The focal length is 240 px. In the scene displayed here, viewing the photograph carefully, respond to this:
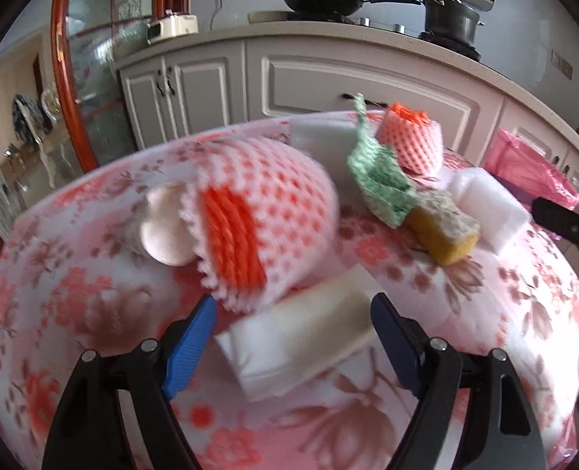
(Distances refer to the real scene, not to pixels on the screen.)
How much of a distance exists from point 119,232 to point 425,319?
0.27 m

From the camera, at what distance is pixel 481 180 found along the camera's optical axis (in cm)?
17.4

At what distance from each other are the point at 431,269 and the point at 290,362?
0.447ft

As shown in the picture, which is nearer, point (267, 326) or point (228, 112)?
point (267, 326)

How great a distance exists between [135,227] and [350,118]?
1.298 ft

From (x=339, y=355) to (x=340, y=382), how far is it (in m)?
0.03

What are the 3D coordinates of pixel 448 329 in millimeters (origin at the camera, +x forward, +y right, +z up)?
(129, 111, -67)

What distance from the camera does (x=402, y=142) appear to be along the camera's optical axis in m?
0.24

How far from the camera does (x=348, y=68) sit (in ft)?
1.63

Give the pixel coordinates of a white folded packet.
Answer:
[298, 338]

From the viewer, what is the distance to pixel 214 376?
111 mm

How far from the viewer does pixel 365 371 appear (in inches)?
4.54

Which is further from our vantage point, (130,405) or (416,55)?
(416,55)

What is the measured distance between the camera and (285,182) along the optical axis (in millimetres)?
109

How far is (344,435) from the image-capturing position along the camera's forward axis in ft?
0.29

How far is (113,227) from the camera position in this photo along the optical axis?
18.8 cm

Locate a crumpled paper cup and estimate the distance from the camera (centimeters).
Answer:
(161, 230), 12.5 centimeters

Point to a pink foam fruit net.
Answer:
[264,217]

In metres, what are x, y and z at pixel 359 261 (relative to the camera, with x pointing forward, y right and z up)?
(0.169, 0.052, -0.019)
